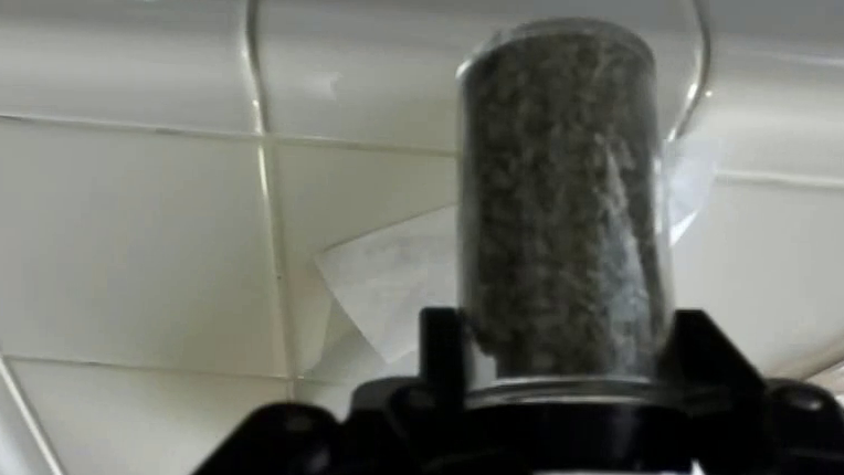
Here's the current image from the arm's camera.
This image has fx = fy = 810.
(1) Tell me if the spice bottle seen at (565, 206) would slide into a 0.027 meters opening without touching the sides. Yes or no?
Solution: No
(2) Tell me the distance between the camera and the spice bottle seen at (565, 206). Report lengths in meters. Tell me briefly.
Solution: Somewhere near 0.139 meters.
